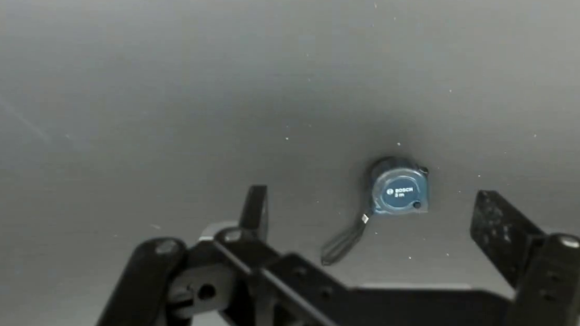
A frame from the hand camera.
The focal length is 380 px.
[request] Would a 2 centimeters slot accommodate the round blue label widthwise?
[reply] no
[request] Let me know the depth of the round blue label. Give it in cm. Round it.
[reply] 40 centimeters
